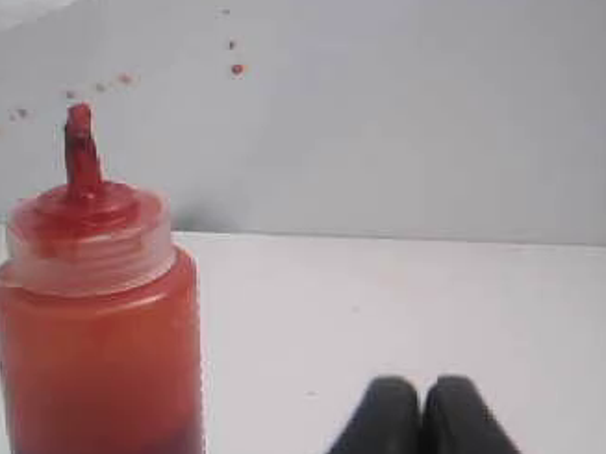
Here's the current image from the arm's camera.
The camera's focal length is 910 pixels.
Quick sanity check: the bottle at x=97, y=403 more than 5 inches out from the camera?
Yes

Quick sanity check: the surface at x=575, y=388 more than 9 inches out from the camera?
Yes

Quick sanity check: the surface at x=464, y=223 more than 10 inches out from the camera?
Yes

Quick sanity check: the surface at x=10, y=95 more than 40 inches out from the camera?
No

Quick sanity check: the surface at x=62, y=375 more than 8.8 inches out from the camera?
Yes

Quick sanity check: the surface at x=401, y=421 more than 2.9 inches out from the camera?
Yes

